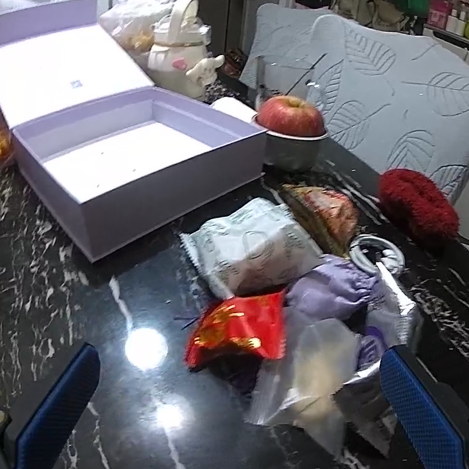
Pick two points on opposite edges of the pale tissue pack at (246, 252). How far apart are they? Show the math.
Physical size ≈ 7.1 cm
Edge pixels: (205, 277), (297, 223)
Apparent size = √((297 − 205)² + (277 − 223)²) = 107 px
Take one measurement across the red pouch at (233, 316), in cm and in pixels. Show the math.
Physical size ≈ 3.3 cm
Edge pixels: (231, 297), (238, 353)
Apparent size = √((238 − 231)² + (353 − 297)²) = 56 px
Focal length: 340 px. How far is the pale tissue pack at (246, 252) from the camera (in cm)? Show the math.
Distance from the camera = focal length × physical size ÷ apparent size = 340 × 7.1 ÷ 107 = 22.6 cm
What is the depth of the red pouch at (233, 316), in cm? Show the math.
Distance from the camera = focal length × physical size ÷ apparent size = 340 × 3.3 ÷ 56 = 20.0 cm
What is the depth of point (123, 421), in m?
0.174
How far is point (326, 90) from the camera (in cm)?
61.4
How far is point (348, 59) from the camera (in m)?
0.571
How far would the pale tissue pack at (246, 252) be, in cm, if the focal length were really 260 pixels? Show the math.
Distance from the camera = focal length × physical size ÷ apparent size = 260 × 7.1 ÷ 107 = 17.3 cm
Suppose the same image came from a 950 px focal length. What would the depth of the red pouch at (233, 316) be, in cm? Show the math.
Distance from the camera = focal length × physical size ÷ apparent size = 950 × 3.3 ÷ 56 = 56.0 cm
